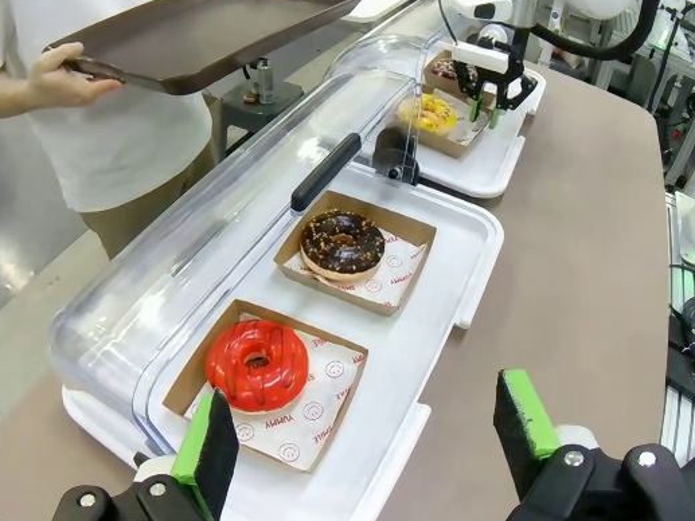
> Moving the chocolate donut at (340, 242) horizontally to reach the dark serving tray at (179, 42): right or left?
left
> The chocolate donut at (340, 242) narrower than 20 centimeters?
yes
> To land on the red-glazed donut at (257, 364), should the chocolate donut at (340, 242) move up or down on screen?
down
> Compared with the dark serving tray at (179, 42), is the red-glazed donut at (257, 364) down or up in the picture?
down
